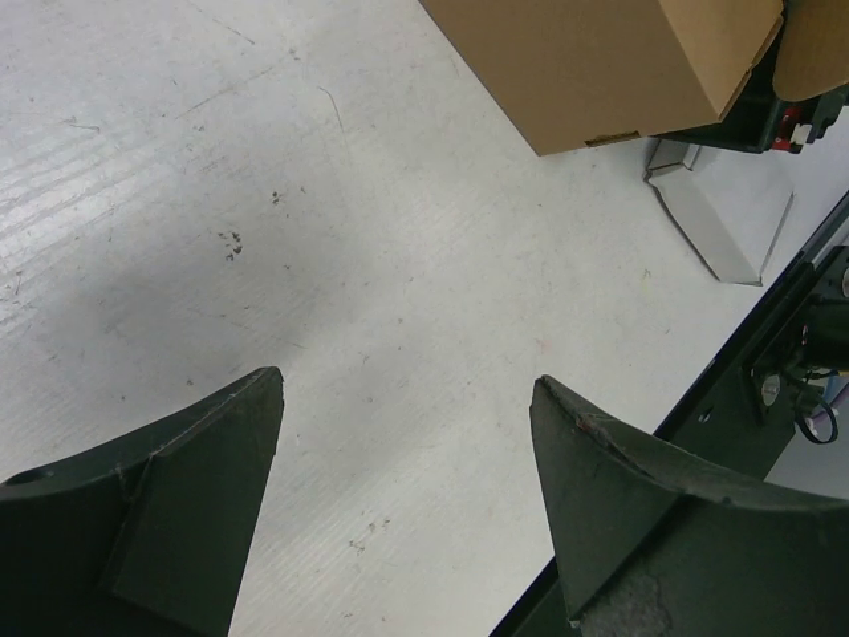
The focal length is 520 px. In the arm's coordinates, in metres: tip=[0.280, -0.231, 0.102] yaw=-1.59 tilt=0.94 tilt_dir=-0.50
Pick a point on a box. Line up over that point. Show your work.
Box: at (726, 198)
Going straight down, the gripper lands at: (300, 347)
Gap right in the image: about 0.277 m
Gap up in the image: about 0.084 m
Image right, in the arm's axes = (cos(yaw), sin(yaw)) = (cos(-1.59), sin(-1.59)) = (-0.019, -1.000)
Image up, in the arm's axes = (-sin(yaw), cos(yaw)) = (1.000, -0.019)
Move = gap right * image right + gap up * image up = 0.277 * (-0.019, -1.000) + 0.084 * (1.000, -0.019) = (0.079, -0.279) m
New position = tip + move = (0.280, -0.231) + (0.079, -0.279) = (0.359, -0.510) m
Distance to move = sqrt(0.079^2 + (-0.279)^2) = 0.290 m
Lined up before moving (within 0.02 m)? 0.290 >= 0.02, so no
